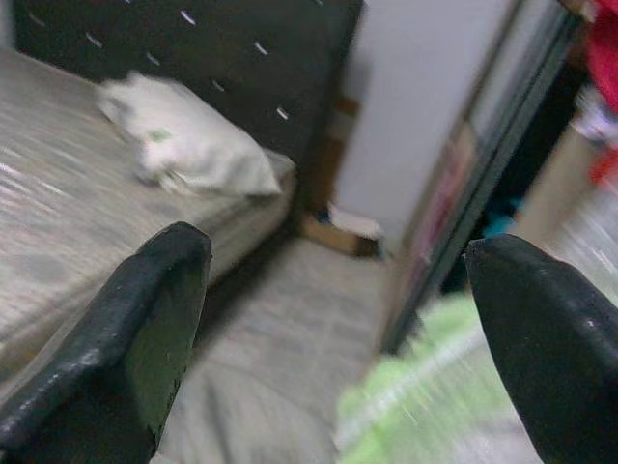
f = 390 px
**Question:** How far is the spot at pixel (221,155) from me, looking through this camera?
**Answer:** Around 38.1 in

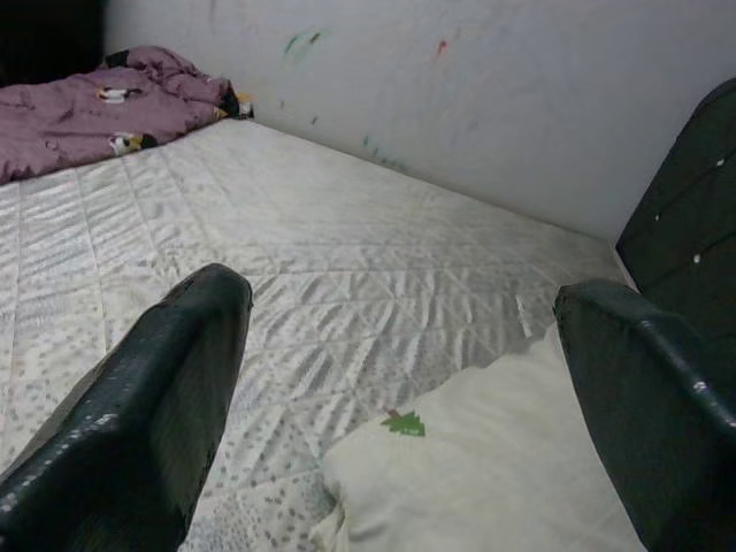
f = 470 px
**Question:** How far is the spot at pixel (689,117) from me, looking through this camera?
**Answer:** Around 47.6 in

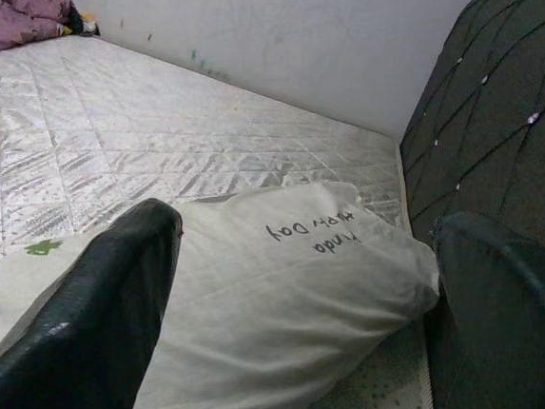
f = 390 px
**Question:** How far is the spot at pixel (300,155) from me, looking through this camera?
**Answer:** Around 42.1 in

